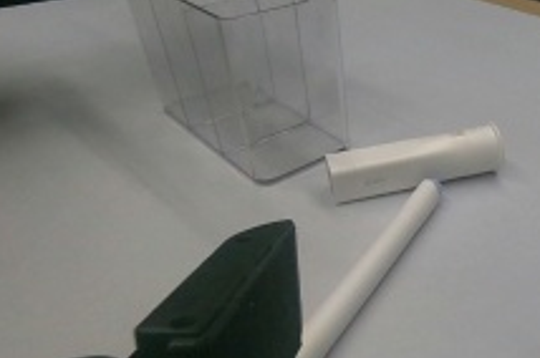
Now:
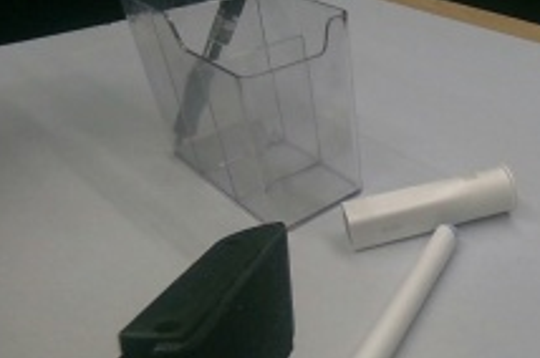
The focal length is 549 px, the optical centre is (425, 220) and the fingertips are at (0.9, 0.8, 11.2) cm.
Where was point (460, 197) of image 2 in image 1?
[446, 154]
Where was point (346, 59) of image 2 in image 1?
[333, 9]
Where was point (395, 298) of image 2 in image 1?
[372, 246]
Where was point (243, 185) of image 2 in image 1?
[229, 140]
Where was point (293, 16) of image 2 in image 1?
out of view
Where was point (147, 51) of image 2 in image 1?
[135, 1]
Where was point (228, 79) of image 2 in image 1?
[210, 22]
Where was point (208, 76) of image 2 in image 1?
[195, 26]
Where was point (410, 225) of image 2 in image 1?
[393, 179]
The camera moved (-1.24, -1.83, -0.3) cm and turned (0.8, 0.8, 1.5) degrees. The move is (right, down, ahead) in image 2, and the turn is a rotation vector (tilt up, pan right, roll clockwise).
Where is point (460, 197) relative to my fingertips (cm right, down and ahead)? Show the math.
In image 1: (446, 154)
Lens distortion: small
Without the rotation = (446, 154) rotated by (-0.8, -0.8, -1.5) degrees = (437, 161)
Disparity in y = 161 - 197 = -36 px
Pixels from centre = 161 - 220 = -59 px
Depth = (focal length * move down - pixels from centre * move ahead) / disparity = (549 * (-1.83) - (-59) * (-0.3)) / (-36) = (-1004.67 - 17.7) / (-36) = -1022.37 / (-36) = 28.4 cm
Right of the camera = (x - centre x) * depth / focal length = (460 - 425) * 28.4 / 549 = 1.8 cm
Down from the camera = (y - centre y) * depth / focal length = (197 - 220) * 28.4 / 549 = -1.2 cm
Offset = (right, down, depth) - fingertips = (1.8, -1.2, 28.4) - (0.9, 0.8, 11.2) = (0.9, -2.0, 17.2) cm
Would closing now pinch that exact spot? no
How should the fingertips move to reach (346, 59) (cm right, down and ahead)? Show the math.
In image 1: (333, 9)
Lens distortion: small
Without the rotation = (333, 9) rotated by (-0.8, -0.8, -1.5) degrees = (320, 20)
Disparity in y = 20 - 59 = -39 px
Pixels from centre = 20 - 220 = -200 px
Depth = (focal length * move down - pixels from centre * move ahead) / disparity = (549 * (-1.83) - (-200) * (-0.3)) / (-39) = (-1004.67 - 60) / (-39) = -1064.67 / (-39) = 27.3 cm
Right of the camera = (x - centre x) * depth / focal length = (346 - 425) * 27.3 / 549 = -3.9 cm
Down from the camera = (y - centre y) * depth / focal length = (59 - 220) * 27.3 / 549 = -8.0 cm
Offset = (right, down, depth) - fingertips = (-3.9, -8.0, 27.3) - (0.9, 0.8, 11.2) = (-4.8, -8.8, 16.1) cm
Would closing now pinch that exact spot? no
